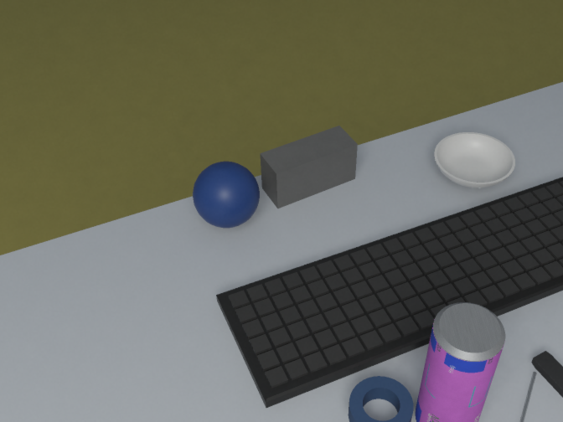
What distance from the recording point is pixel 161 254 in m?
0.767

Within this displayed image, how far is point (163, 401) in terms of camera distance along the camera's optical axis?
64.3cm

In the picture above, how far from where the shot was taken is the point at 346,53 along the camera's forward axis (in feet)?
8.889

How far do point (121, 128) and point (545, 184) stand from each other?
182.0 centimetres

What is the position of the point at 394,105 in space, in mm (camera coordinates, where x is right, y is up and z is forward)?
(388, 365, 2473)

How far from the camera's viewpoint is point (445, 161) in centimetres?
85.2

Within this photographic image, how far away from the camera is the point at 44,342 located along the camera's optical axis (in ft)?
2.268

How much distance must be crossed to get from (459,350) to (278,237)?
1.003ft

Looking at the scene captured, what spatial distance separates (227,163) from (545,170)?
0.381 metres

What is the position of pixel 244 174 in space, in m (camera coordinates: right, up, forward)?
(-0.039, 0.038, 0.757)

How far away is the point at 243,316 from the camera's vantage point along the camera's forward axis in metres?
0.686

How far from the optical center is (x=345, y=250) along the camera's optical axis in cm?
74.9

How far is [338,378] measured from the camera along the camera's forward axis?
650 millimetres

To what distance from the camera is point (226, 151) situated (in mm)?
2317

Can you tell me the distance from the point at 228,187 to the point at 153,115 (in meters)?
1.784

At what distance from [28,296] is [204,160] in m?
1.575

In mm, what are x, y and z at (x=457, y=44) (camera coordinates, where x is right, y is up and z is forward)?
(674, 636, 2736)

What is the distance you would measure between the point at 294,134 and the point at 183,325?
171.3cm
